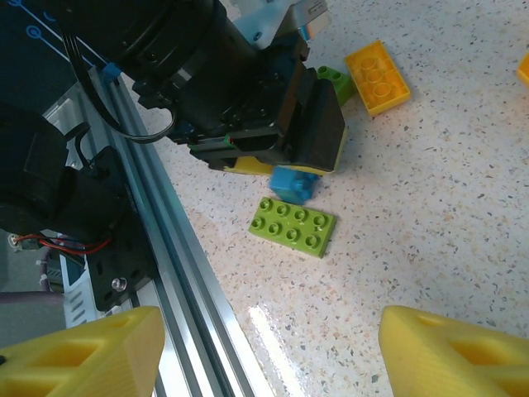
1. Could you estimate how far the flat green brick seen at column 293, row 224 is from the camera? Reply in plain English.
The depth is 24.6 cm.
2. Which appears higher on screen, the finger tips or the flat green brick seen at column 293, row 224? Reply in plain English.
In the photo, the flat green brick seen at column 293, row 224 appears higher than the finger tips.
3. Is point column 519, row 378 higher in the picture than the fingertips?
No.
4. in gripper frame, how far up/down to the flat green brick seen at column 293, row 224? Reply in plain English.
Go 5.2 cm down.
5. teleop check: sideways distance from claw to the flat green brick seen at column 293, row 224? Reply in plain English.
Roughly 1.9 cm to the right.
